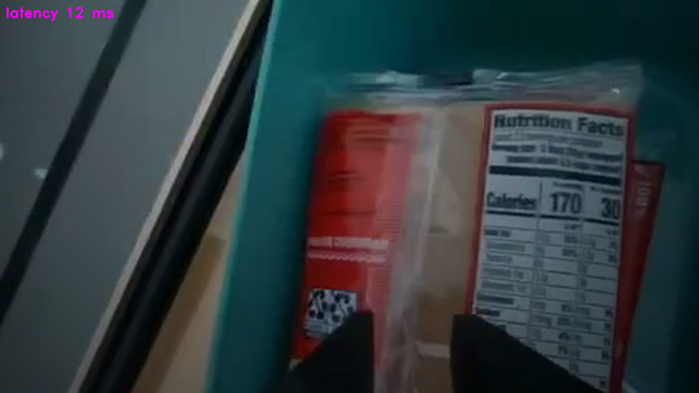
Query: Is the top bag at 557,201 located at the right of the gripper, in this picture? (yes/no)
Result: yes
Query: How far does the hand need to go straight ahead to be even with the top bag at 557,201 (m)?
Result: That'd be 0.068 m.
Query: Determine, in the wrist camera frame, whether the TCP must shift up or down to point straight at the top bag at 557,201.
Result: Up, as the camera sees it.
